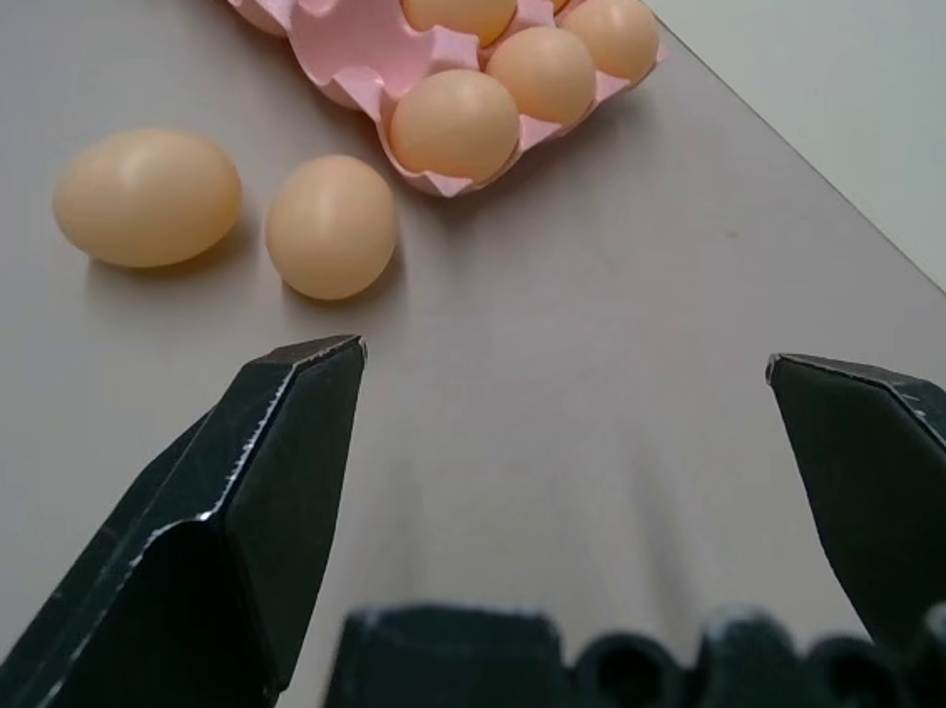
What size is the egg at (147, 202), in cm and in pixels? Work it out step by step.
True size ~ 4.0 cm
Endpoints: (147, 129), (147, 268)
Size in pixels = 268 - 129 = 139 px
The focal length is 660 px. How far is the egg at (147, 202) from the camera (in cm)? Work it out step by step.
Distance from the camera = focal length * true size / size in pixels = 660 * 4.0 / 139 = 19.0 cm
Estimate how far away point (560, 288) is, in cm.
24.0
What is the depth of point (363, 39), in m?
0.25
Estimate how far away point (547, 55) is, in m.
0.24
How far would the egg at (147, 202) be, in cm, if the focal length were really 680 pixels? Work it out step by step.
Distance from the camera = focal length * true size / size in pixels = 680 * 4.0 / 139 = 19.6 cm
